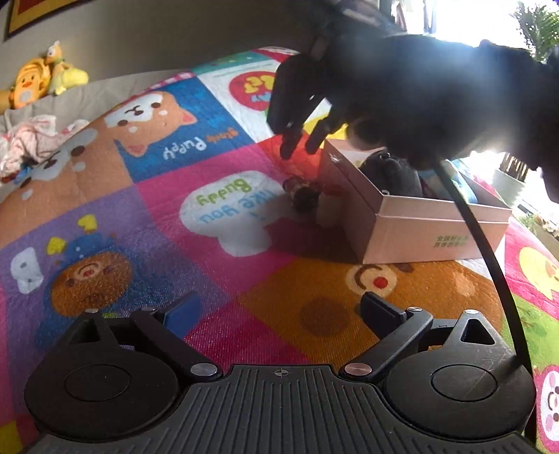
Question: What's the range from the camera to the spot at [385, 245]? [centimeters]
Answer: 21.7cm

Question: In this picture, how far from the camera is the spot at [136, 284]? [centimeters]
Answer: 18.6cm

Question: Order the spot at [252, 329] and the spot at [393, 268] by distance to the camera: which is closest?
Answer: the spot at [252, 329]

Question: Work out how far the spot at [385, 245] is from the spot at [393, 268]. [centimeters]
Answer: 2.7cm

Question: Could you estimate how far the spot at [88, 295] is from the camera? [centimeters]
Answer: 16.6cm

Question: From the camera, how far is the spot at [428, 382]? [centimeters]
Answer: 5.2cm

